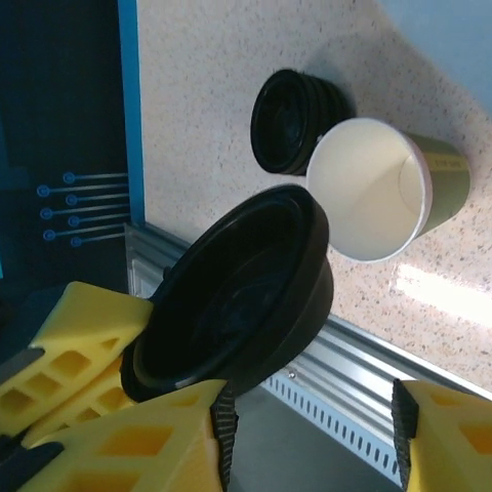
object width the black lid located at 245,299 (inches): 3.3
far object the paper cup located at 385,185 vs the black lid located at 245,299: paper cup
range the black lid located at 245,299 to the paper cup located at 385,185 (inches): 8.3
